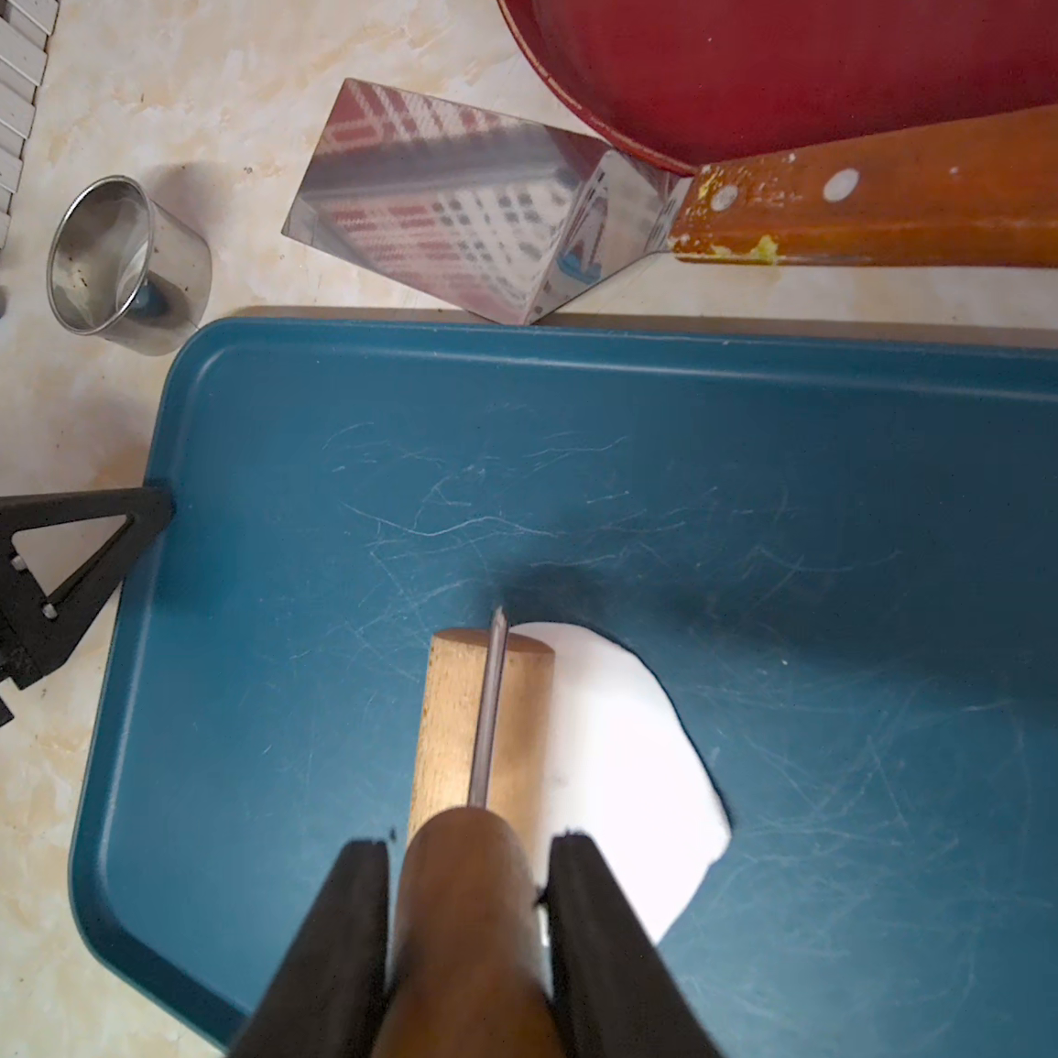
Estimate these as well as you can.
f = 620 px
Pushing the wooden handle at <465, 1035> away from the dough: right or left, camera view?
left
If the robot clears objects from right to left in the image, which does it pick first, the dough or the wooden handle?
the dough
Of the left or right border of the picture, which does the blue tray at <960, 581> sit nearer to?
right
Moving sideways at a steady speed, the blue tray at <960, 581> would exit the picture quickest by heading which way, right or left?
right
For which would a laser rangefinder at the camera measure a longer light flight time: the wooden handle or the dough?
the dough
